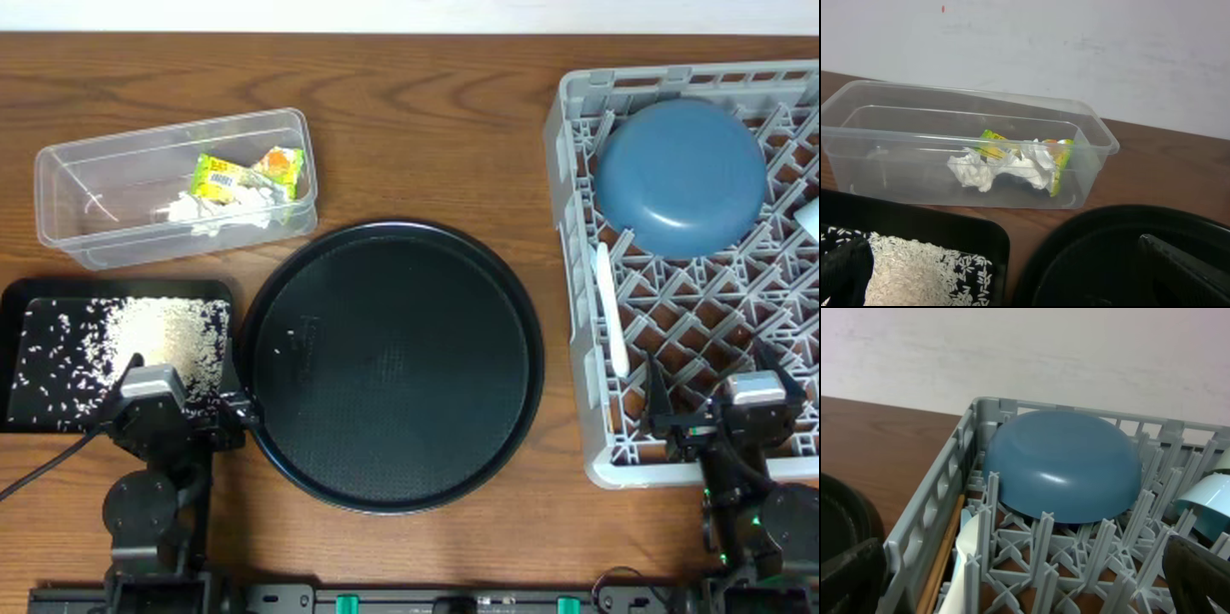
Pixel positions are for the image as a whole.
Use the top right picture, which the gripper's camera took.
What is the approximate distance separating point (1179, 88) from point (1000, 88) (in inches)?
14.19

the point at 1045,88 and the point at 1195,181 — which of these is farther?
the point at 1045,88

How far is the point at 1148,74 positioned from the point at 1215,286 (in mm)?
566

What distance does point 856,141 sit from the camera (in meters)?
0.253

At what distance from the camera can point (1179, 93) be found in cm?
57.8

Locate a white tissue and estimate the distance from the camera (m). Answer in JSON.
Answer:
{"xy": [984, 166], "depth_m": 0.295}

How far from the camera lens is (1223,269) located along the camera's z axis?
31.6cm

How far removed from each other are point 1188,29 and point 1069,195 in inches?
16.02

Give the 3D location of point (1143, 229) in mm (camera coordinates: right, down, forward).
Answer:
(141, 93, 344)

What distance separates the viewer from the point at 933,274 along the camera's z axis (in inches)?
9.65

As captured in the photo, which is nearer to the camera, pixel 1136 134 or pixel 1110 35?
pixel 1110 35

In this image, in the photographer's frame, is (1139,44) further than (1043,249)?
Yes

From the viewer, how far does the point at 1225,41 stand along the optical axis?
52.7cm

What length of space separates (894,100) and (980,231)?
22.7cm

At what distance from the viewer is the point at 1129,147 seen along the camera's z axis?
20.62 inches

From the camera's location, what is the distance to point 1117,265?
11.54 inches

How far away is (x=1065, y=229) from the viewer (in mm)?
307

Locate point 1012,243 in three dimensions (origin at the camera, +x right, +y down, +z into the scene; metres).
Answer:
(-0.015, 0.097, 0.295)
